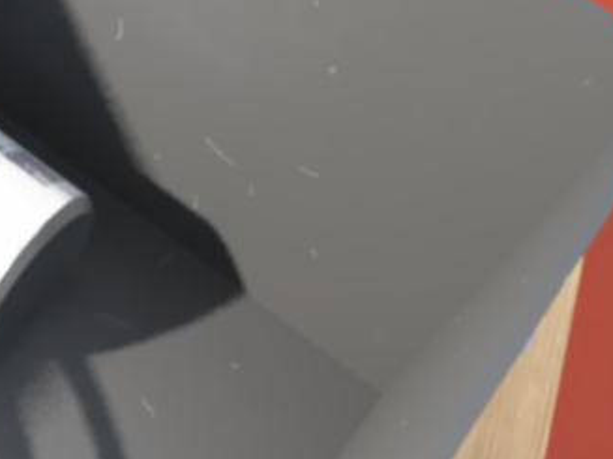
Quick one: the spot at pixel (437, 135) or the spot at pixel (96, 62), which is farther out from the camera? The spot at pixel (96, 62)
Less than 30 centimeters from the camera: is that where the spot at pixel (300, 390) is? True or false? False
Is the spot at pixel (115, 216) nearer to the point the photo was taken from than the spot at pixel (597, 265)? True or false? True
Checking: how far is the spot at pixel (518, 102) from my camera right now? Approximately 36.4 centimeters
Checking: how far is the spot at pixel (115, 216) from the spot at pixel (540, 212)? Approximately 19.8 centimeters
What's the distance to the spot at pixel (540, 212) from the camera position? Approximately 38.9 centimeters
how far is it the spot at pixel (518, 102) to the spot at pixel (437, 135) Approximately 3.4 centimeters
